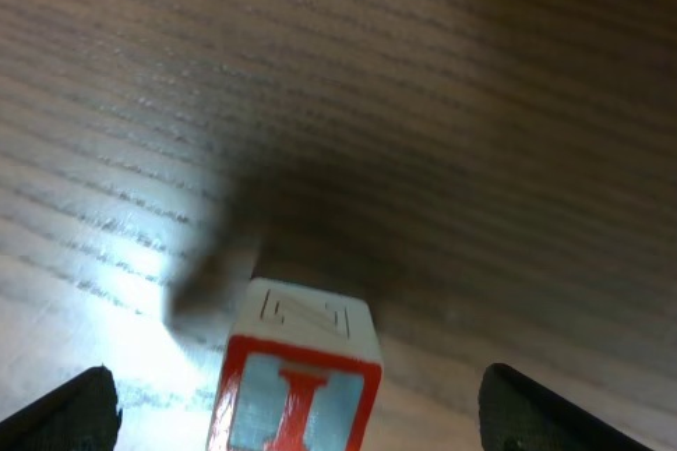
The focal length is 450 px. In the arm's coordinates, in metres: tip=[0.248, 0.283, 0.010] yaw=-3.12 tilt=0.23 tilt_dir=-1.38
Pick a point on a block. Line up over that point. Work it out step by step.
Block: pixel (303, 359)
Going straight down, the gripper lands at: (290, 402)
Gap right in the image ≈ 0.003 m
Gap up in the image ≈ 0.014 m
Image right, in the arm's axes = (cos(yaw), sin(yaw)) = (cos(-3.12), sin(-3.12)) = (-1.000, -0.022)
Image up, in the arm's axes = (-sin(yaw), cos(yaw)) = (0.022, -1.000)
Move = gap right · image right + gap up · image up = 0.003 · (-1.000, -0.022) + 0.014 · (0.022, -1.000) = (-0.003, -0.014) m
Goal = tip + move = (0.248, 0.283) + (-0.003, -0.014) = (0.245, 0.269) m
Distance to move = √((-0.003)² + (-0.014)²) = 0.014 m
Lined up before moving (within 0.02 m)? 0.014 < 0.02, so yes
